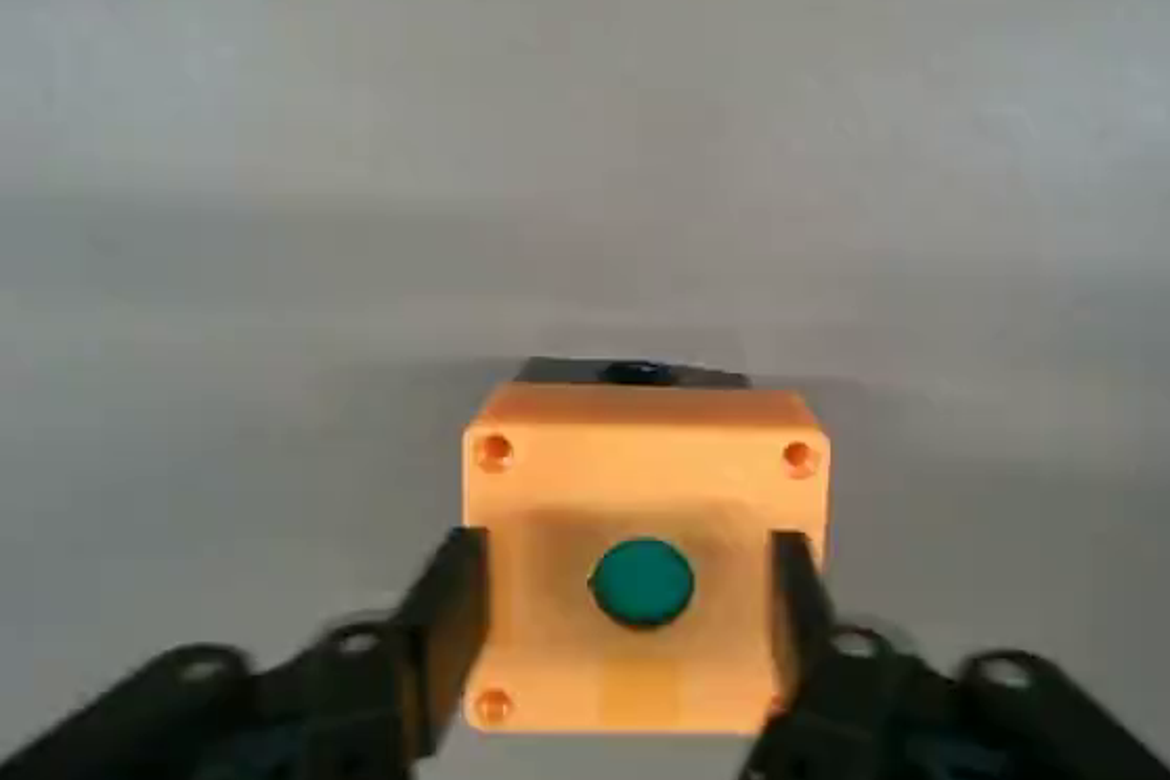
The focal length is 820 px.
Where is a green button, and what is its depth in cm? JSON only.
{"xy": [642, 583], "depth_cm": 17.2}
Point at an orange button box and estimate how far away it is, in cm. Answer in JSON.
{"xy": [642, 508], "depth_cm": 17.0}
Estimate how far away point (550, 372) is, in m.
0.249
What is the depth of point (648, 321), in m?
0.250
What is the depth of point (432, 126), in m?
0.240
